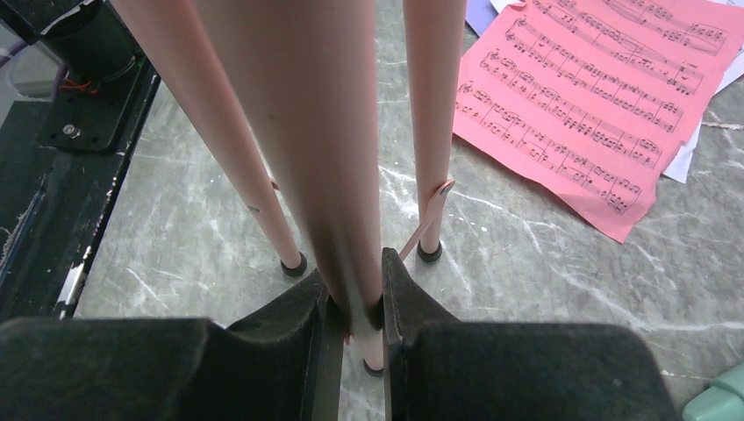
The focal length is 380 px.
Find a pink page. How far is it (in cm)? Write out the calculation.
Position in the image: (590, 74)
Endpoints: (494, 21), (692, 131)
Apparent span = √((692 − 494)² + (131 − 21)²) = 227 px
True span ≈ 20.9 cm
Distance from the camera = focal length × true span / apparent span = 380 × 20.9 / 227 = 35.0 cm
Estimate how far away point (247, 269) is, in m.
0.310
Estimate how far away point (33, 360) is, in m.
0.032
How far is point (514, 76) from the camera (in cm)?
36.2
